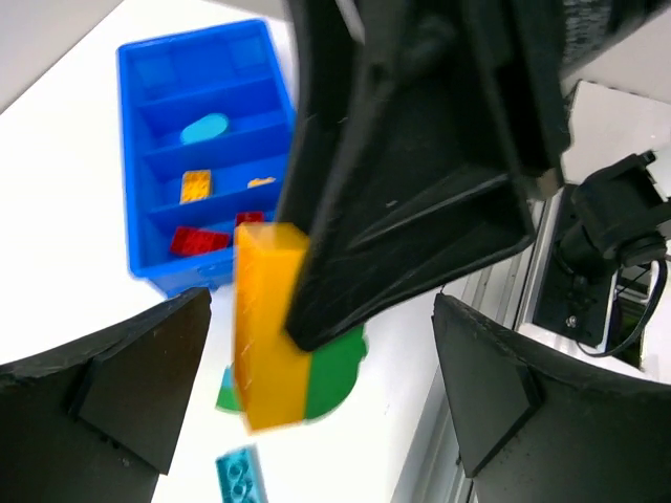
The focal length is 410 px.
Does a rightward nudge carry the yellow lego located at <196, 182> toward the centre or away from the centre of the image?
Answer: Toward the centre
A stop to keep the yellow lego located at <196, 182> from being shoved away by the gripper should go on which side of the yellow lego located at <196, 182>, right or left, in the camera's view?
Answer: Left
